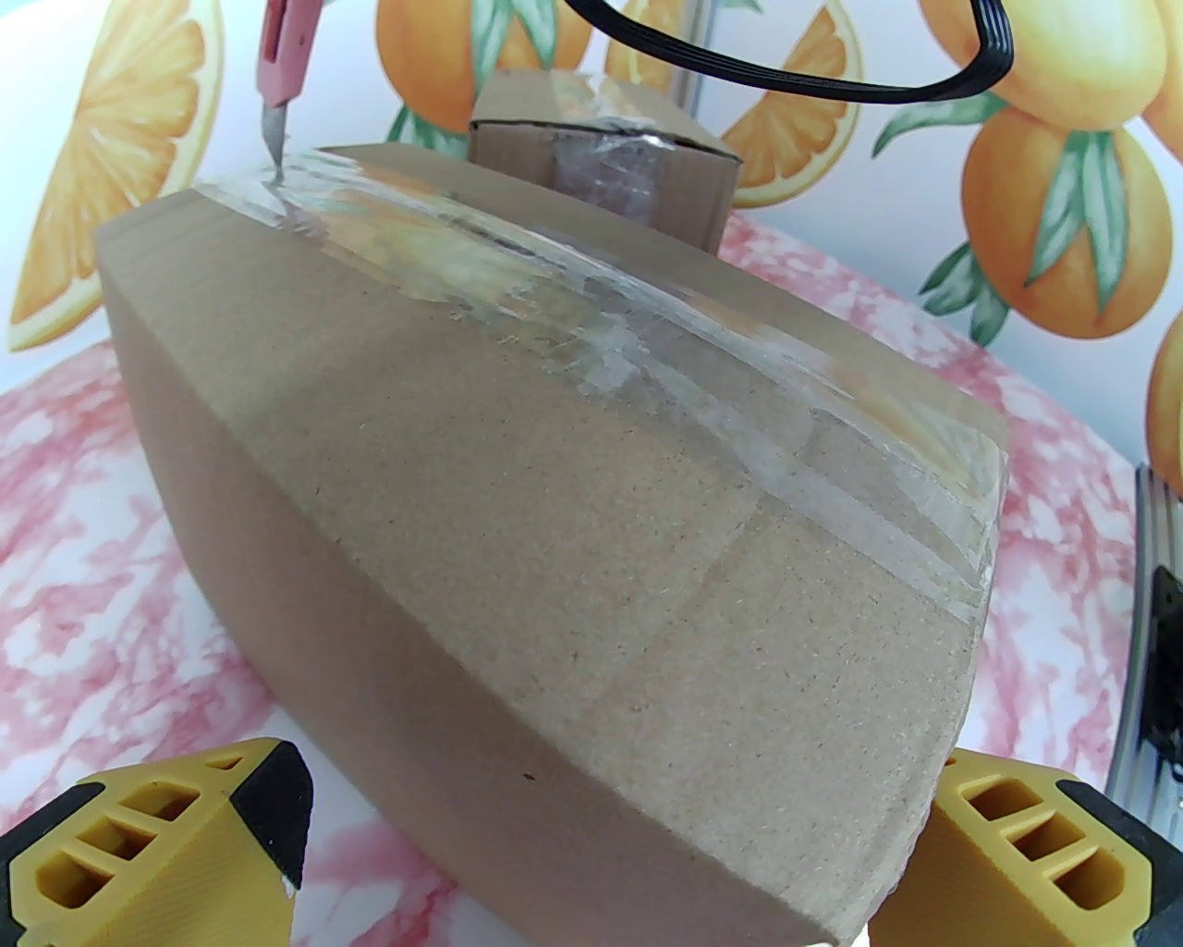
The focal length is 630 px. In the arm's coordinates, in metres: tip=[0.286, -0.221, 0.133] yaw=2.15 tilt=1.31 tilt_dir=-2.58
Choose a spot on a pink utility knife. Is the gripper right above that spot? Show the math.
Pink utility knife: at (276, 55)
Spot straight below the gripper: (516, 888)
Offset right in the image ≈ -0.083 m
Offset up in the image ≈ 0.136 m
Image right, in the arm's axes = (cos(yaw), sin(yaw)) = (cos(2.15), sin(2.15)) = (-0.547, 0.837)
Image up, in the arm's axes = (-sin(yaw), cos(yaw)) = (-0.837, -0.547)
Move = offset right * image right + offset up * image up = -0.083 * (-0.547, 0.837) + 0.136 * (-0.837, -0.547) = (-0.068, -0.144) m
Goal = tip + move = (0.286, -0.221) + (-0.068, -0.144) = (0.218, -0.365) m
Length of the move = sqrt((-0.068)^2 + (-0.144)^2) = 0.159 m
Lined up (within 0.02 m)? 0.159 >= 0.02, so no
